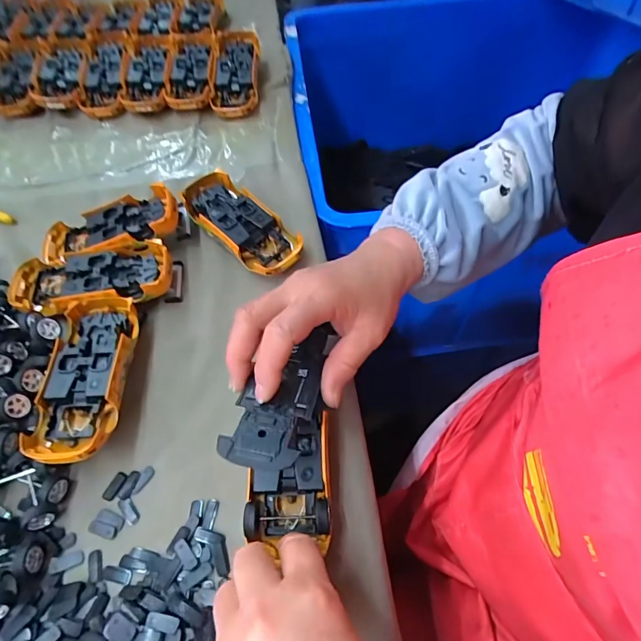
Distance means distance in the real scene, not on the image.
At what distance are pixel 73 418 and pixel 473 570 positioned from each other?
1.134 feet

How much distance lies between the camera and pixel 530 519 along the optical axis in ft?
1.053

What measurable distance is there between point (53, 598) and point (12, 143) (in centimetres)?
49.1

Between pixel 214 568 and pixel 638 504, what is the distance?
0.765ft

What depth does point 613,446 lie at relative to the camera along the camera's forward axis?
19.6 centimetres

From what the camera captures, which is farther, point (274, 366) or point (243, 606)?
point (274, 366)

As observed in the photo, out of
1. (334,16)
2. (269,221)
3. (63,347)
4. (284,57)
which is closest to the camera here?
(63,347)

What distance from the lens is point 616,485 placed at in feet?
0.634

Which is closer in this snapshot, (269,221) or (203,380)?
(203,380)

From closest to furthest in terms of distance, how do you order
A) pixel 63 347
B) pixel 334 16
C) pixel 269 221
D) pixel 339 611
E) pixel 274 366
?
pixel 339 611 → pixel 274 366 → pixel 63 347 → pixel 269 221 → pixel 334 16

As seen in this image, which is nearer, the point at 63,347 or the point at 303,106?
the point at 63,347

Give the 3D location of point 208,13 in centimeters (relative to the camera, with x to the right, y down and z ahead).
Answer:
(-16.2, -44.3, 60.3)

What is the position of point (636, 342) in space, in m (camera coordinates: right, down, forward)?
(0.149, 0.011, 0.197)

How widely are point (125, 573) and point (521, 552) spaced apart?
0.286 m

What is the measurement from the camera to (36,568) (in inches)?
10.25

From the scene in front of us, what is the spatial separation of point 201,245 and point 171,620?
0.292 m

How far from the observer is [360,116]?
1081mm

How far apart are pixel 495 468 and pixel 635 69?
30.4 centimetres

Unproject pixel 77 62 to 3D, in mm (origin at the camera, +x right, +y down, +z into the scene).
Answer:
(-309, -328, 530)

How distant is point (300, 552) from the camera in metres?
0.209

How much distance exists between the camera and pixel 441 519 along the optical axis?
1.286 ft

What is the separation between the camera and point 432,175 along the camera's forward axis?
347mm

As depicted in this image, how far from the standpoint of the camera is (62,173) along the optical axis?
46.8cm
